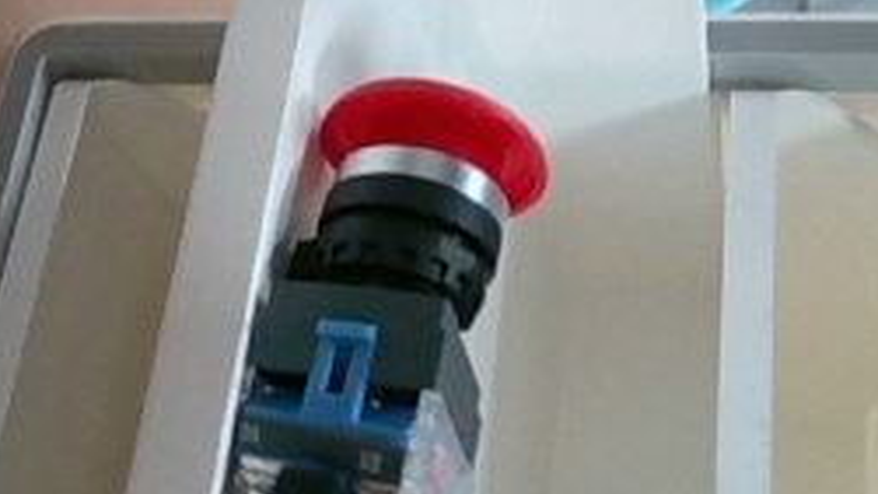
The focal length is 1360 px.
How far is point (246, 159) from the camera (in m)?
0.190
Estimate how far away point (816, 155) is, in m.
0.362
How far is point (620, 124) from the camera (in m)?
0.361
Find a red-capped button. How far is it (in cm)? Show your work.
Pixel: (432, 113)
Endpoints: (334, 106), (546, 167)
Size in the image = sqrt((546 - 334)^2 + (167 - 106)^2) = 221 px
True size ≈ 3.6 cm
Distance from the camera = focal length * true size / size in the image = 1360 * 3.6 / 221 = 22.2 cm
